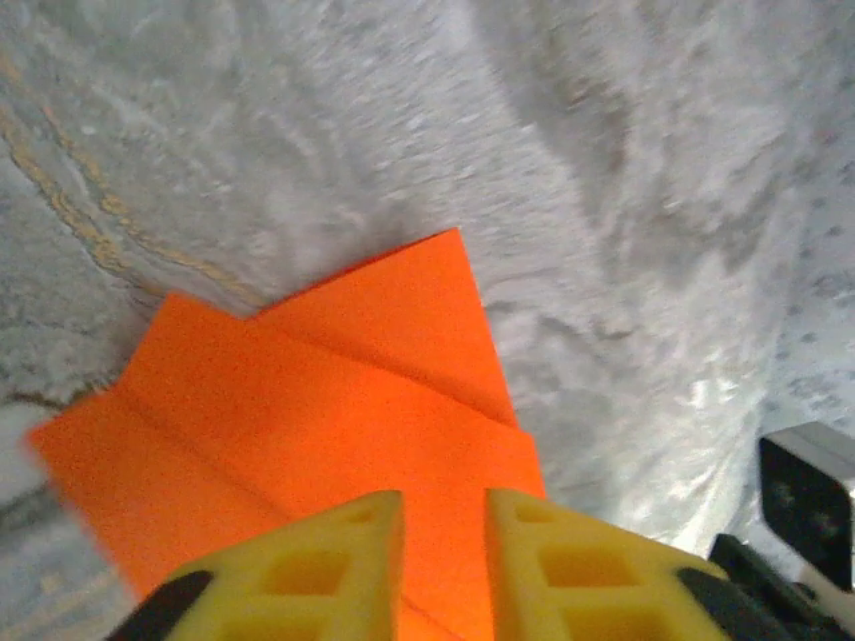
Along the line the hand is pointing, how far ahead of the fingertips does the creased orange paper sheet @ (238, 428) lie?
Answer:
About 17 millimetres, forward only.
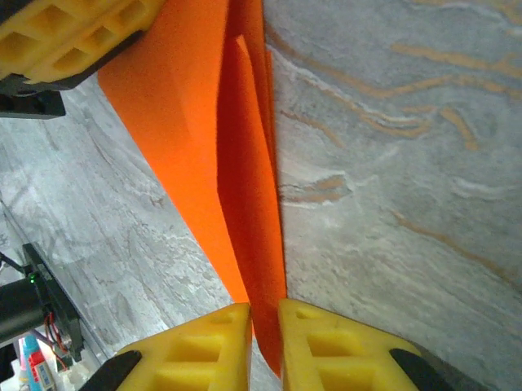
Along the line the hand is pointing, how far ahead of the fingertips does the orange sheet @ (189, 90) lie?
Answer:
About 32 millimetres, forward only.
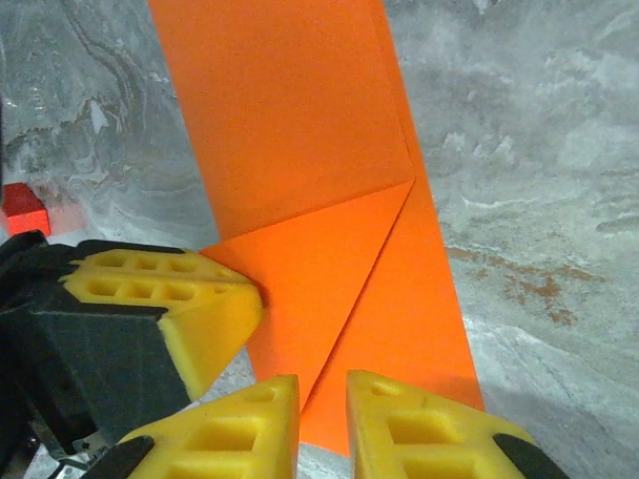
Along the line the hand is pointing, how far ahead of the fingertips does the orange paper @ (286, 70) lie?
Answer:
About 68 millimetres, forward only.
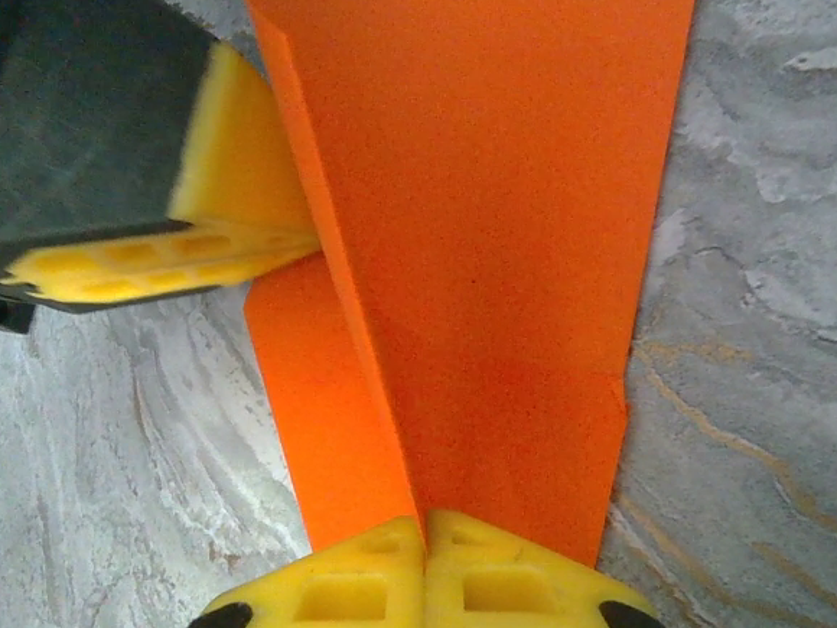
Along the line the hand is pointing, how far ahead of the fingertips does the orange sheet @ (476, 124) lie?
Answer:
About 42 millimetres, forward only.
